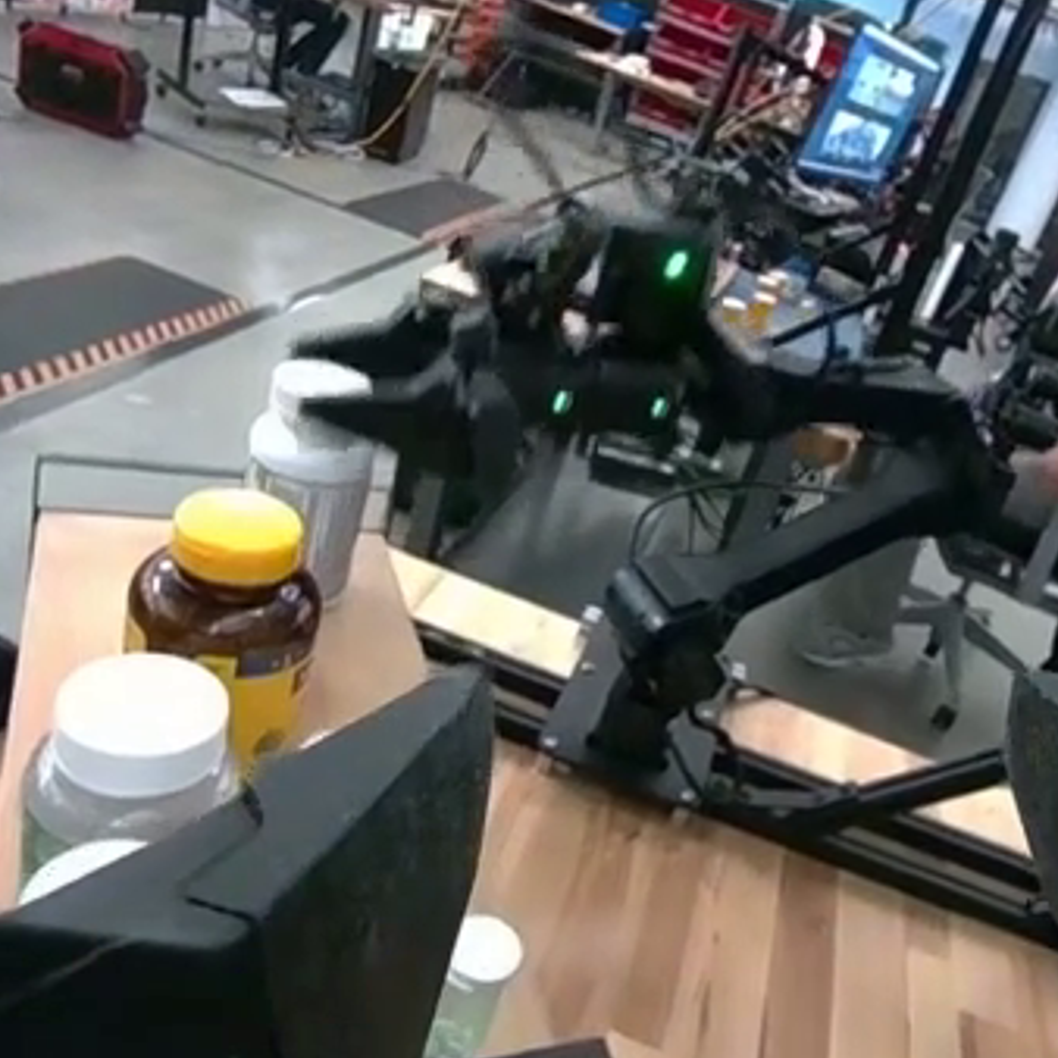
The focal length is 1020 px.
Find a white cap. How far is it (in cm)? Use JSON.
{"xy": [142, 705], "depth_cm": 31.9}
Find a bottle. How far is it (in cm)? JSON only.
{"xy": [308, 458], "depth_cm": 53.2}
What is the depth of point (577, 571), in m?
2.45
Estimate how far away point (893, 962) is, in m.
0.69
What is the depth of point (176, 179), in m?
4.36
